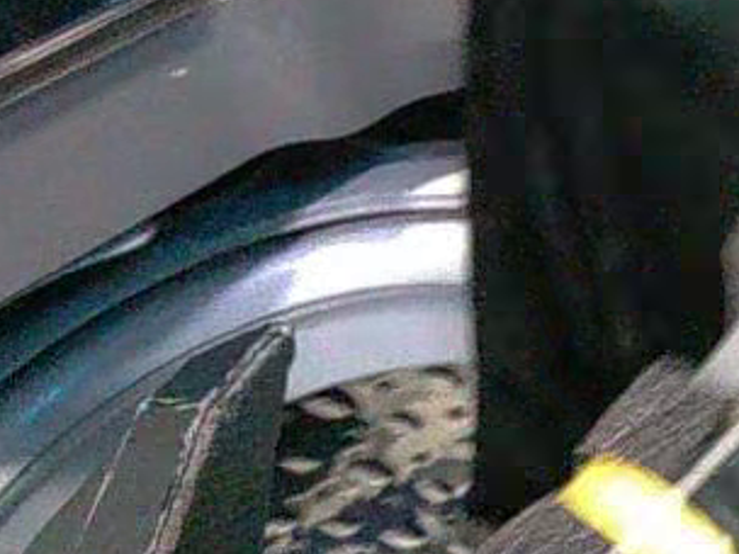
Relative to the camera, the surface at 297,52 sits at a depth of 36.2 cm.
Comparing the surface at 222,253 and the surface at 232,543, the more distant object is the surface at 222,253.
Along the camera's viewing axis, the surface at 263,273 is 44.1 cm out.
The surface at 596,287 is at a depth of 30.5 cm.
